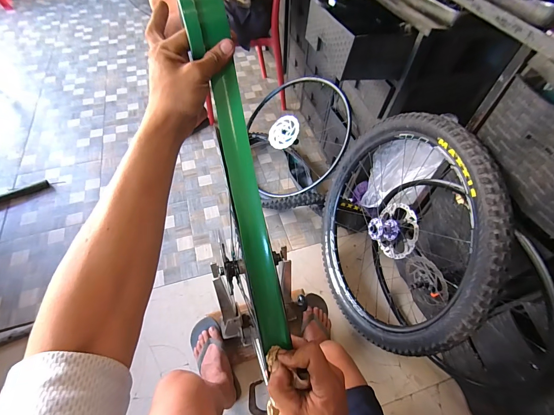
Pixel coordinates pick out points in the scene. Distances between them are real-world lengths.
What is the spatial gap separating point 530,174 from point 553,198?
0.06m

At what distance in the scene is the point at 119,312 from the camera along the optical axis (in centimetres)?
24.9

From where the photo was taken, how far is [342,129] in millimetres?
1257

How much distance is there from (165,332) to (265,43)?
1426 millimetres

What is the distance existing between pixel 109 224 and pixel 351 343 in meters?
0.99

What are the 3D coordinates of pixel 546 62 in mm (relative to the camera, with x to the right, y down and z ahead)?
(496, -267, 523)

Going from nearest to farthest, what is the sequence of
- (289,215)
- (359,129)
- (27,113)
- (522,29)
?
(522,29) < (359,129) < (289,215) < (27,113)

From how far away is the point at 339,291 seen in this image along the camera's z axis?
104.9 cm

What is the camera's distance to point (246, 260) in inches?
12.65

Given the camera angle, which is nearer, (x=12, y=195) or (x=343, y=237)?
(x=343, y=237)

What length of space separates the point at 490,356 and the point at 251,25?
152.6cm

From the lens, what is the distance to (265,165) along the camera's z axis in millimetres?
1496

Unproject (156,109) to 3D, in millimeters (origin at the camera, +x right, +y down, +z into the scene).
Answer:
(-127, -103, 300)

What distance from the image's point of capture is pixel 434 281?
2.592 ft

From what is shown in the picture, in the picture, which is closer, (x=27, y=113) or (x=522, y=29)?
(x=522, y=29)

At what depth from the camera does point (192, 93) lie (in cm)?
31.0

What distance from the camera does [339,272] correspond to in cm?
108.4

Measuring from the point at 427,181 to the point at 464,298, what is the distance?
12.42 inches

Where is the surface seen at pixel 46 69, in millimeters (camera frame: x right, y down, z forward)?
(-1633, -979, 2009)

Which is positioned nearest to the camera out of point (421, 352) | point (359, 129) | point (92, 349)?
point (92, 349)

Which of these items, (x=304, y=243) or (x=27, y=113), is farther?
(x=27, y=113)

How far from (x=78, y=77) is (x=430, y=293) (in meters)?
2.44

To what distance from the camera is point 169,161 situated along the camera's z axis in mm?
318
